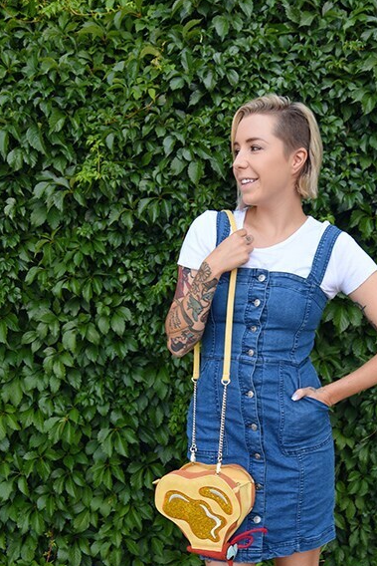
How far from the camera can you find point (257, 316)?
2024mm

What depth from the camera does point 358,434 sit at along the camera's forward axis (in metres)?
2.99

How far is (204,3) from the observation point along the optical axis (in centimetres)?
296

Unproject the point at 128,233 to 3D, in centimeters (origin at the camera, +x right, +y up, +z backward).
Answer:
(-24, 20, -288)

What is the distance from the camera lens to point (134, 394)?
2.96 meters

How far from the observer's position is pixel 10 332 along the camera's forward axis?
3061 mm

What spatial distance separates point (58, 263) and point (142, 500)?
110 cm

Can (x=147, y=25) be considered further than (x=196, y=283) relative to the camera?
Yes

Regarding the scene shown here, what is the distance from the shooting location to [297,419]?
2033 mm

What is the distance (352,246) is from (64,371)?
4.63 ft

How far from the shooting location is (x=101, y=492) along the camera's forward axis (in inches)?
119

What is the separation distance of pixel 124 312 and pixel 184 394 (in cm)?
42

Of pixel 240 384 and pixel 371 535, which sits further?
pixel 371 535

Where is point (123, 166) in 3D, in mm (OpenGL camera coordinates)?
(-254, 456, -2856)

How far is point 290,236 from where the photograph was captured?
209 cm

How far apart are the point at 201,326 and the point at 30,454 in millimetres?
1368

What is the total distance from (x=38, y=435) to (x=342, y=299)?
4.74ft

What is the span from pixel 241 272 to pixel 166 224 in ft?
2.92

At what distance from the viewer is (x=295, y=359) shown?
2083 mm

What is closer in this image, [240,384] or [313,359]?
[240,384]

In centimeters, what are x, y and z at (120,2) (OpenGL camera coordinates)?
(-27, 115, -305)
